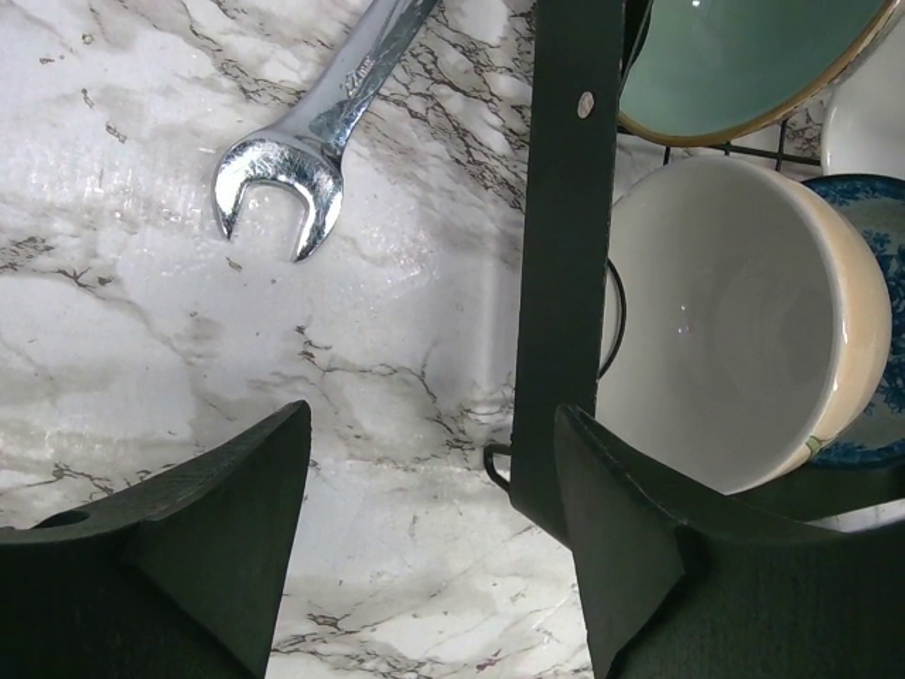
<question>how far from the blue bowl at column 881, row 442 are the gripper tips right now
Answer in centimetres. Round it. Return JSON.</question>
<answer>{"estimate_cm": 18}</answer>
